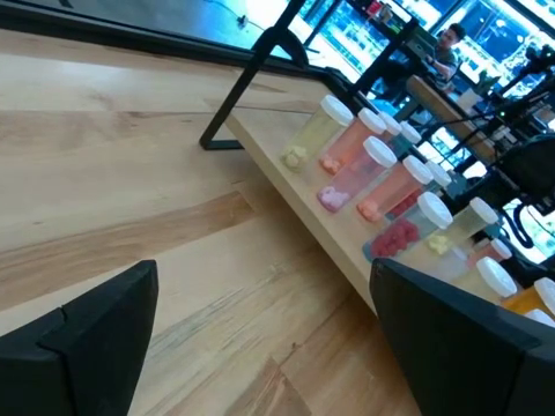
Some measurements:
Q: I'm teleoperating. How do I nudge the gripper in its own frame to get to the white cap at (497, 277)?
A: right 0.157 m, down 0.063 m, forward 0.109 m
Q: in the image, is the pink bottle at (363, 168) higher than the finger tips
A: yes
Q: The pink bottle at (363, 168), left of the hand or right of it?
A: right
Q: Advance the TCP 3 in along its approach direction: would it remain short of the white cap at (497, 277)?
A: yes
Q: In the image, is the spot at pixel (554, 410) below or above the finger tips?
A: below
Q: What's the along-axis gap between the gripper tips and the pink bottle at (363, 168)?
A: 0.175 m
